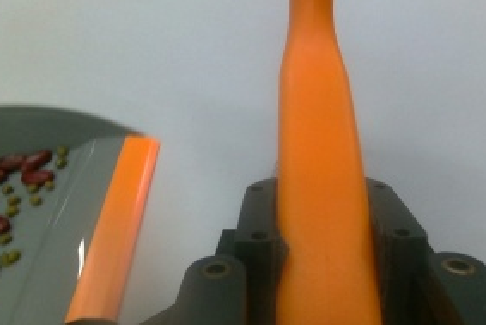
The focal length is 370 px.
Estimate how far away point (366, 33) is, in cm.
25.2
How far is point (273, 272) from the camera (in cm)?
8.0
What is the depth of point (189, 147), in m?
0.200
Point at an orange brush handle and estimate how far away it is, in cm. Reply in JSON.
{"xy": [330, 320], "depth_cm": 7.5}
